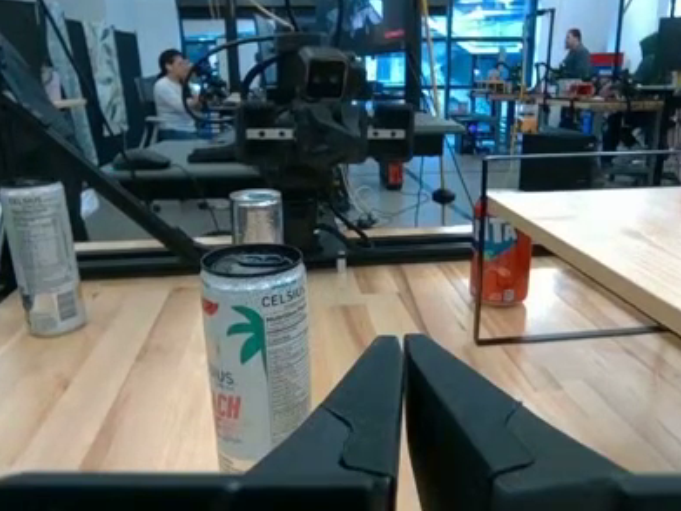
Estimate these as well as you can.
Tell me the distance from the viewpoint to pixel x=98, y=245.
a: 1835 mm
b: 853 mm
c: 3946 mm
b
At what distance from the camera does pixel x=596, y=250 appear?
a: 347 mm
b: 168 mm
a
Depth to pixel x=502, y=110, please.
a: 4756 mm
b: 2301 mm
a
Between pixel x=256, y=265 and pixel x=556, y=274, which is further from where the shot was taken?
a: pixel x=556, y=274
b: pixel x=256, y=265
a
